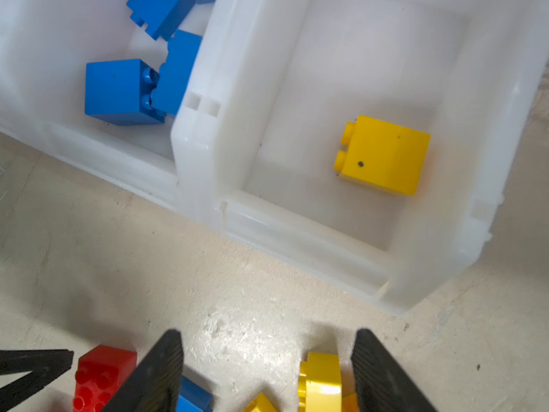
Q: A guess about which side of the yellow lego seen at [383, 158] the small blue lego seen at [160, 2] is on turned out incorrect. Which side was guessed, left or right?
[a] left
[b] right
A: [b] right
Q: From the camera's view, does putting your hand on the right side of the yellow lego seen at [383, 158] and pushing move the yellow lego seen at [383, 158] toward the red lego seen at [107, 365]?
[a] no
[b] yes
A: [b] yes
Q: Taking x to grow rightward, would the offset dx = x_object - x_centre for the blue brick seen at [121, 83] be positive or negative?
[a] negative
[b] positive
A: [a] negative
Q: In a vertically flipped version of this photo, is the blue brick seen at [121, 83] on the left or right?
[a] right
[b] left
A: [b] left
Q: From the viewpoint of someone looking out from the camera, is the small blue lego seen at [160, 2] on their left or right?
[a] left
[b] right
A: [a] left
